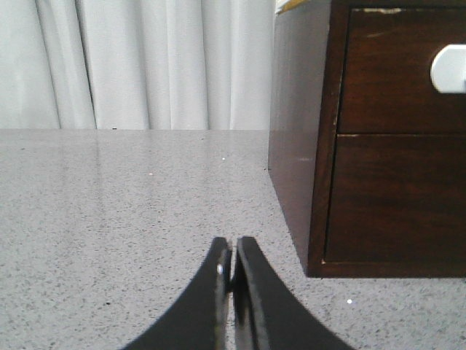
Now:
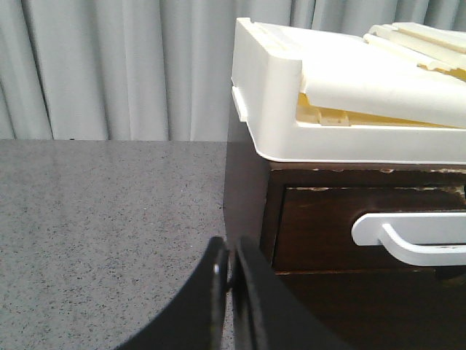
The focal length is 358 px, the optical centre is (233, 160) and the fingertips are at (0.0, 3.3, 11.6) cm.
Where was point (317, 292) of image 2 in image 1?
[392, 166]
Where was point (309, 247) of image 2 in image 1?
[380, 97]
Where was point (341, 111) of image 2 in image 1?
out of view
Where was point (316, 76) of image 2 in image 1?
out of view
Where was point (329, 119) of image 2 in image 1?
out of view
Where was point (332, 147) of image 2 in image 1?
out of view
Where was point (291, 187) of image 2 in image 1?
[358, 8]
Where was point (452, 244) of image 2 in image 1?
out of view
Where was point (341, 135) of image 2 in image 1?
out of view
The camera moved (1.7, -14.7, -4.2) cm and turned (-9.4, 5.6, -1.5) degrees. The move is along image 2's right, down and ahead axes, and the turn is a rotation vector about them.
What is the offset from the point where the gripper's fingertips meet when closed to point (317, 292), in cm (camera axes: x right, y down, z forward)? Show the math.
In image 1: (392, 166)
Lens distortion: small
Corrected for the turn = (392, 166) rotated by (9.4, -5.6, 1.5) degrees = (354, 111)
Disparity in y = 111 - 292 = -181 px
Pixels from centre = 111 - 160 = -49 px
Depth = (focal length * move down - pixels from centre * move ahead) / disparity = (358 * (-14.7) - (-49) * (-4.2)) / (-181) = (-5262.6 - 205.8) / (-181) = -5468.4 / (-181) = 30.2 cm
Right of the camera ~ 7.0 cm
Down from the camera ~ 11.0 cm
Offset = (right, down, depth) - fingertips = (7.0, 11.0, 30.2) - (0.0, 3.3, 11.6) = (7.0, 7.7, 18.6) cm
Between the fingers? no
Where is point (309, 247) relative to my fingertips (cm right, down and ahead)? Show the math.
In image 1: (380, 97)
Lens distortion: small
Corrected for the turn = (380, 97) rotated by (9.4, -5.6, 1.5) degrees = (348, 41)
Disparity in y = 41 - 247 = -206 px
Pixels from centre = 41 - 160 = -119 px
Depth = (focal length * move down - pixels from centre * move ahead) / disparity = (358 * (-14.7) - (-119) * (-4.2)) / (-206) = (-5262.6 - 499.8) / (-206) = -5762.4 / (-206) = 28.0 cm
Right of the camera = (x - centre x) * depth / focal length = (309 - 233) * 28.0 / 358 = 5.9 cm
Down from the camera = (y - centre y) * depth / focal length = (247 - 160) * 28.0 / 358 = 6.8 cm
Offset = (right, down, depth) - fingertips = (5.9, 6.8, 28.0) - (0.0, 3.3, 11.6) = (5.9, 3.5, 16.4) cm
Between the fingers? no
